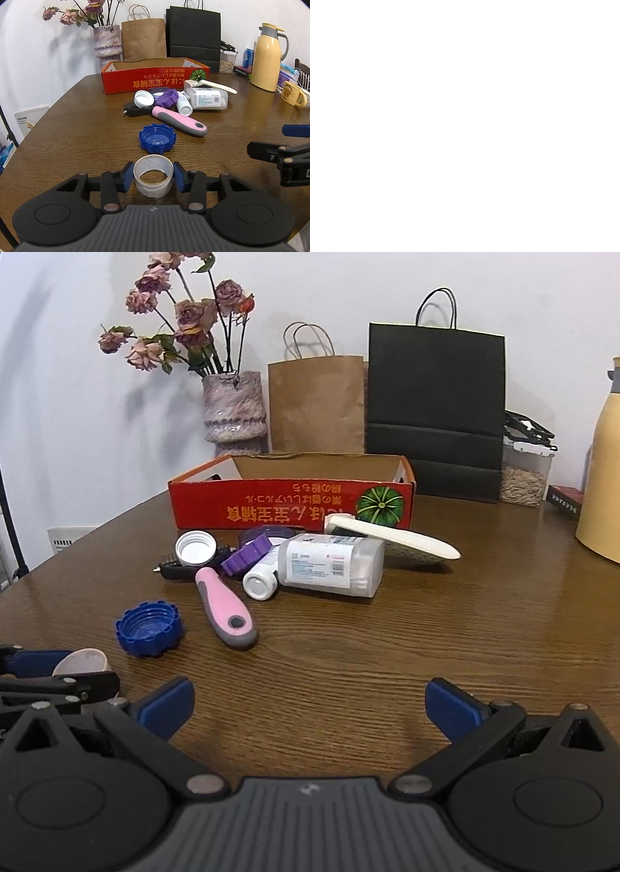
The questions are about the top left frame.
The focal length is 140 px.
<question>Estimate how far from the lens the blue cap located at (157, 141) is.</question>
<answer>Close to 206 mm.</answer>
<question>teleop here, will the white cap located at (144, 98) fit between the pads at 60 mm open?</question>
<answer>Yes.</answer>
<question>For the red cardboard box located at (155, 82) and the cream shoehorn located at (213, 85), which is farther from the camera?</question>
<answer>The red cardboard box, I'd say.</answer>
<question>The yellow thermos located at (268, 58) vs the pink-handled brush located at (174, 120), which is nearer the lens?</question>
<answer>It looks like the pink-handled brush is nearer.</answer>
